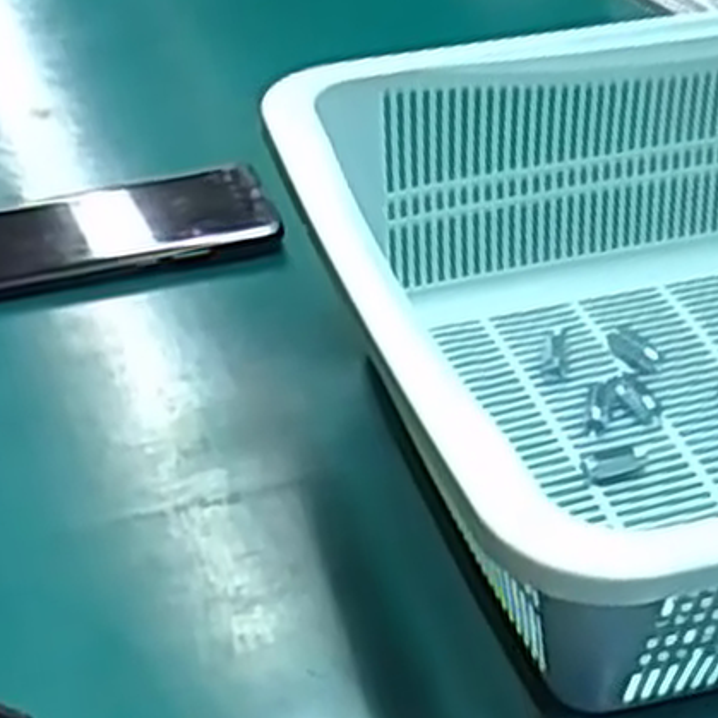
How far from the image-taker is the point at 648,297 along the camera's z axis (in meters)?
0.654

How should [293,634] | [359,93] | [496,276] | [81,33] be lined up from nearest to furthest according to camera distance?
[293,634] < [359,93] < [496,276] < [81,33]

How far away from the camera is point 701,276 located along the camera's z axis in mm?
666

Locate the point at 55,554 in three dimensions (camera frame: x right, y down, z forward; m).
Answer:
(-0.121, 0.078, 0.523)

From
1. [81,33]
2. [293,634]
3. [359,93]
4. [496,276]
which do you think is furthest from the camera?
[81,33]

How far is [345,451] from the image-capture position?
1.843 ft

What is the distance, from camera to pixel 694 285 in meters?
0.663

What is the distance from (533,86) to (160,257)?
0.205m

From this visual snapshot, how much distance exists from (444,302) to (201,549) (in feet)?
0.623

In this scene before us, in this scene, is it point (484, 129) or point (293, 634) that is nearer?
point (293, 634)

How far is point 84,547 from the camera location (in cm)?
52.4

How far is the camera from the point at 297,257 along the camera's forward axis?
2.292ft

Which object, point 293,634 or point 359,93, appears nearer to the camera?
point 293,634

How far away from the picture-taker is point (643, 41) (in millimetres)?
622

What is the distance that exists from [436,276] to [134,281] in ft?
0.500

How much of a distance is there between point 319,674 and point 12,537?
14.4 cm

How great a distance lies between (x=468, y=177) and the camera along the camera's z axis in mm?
622

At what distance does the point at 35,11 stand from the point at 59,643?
0.569 meters

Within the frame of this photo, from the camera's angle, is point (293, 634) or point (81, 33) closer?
point (293, 634)

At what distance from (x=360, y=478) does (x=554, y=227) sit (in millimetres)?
177

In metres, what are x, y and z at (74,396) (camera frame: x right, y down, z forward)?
(-0.129, 0.017, 0.602)

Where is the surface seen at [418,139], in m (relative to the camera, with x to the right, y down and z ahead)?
(0.027, -0.098, 0.608)

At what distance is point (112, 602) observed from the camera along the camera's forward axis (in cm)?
50.0
